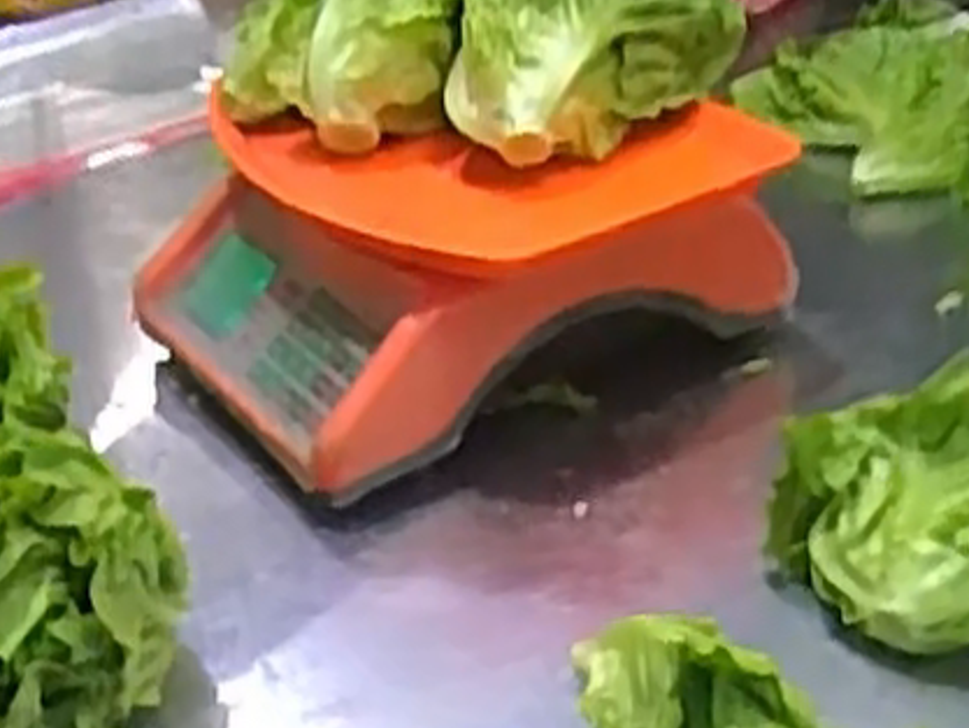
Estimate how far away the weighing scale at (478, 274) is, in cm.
92.1
